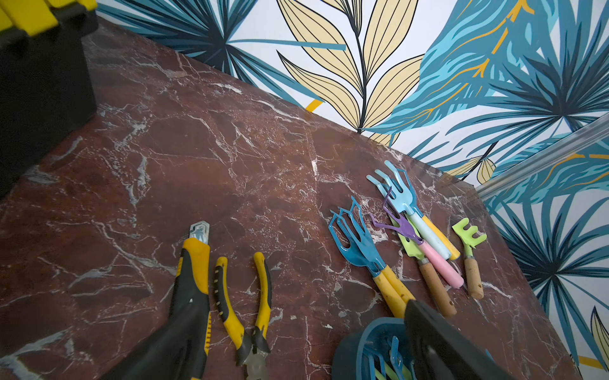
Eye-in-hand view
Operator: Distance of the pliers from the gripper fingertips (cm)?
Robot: Close to 16 cm.
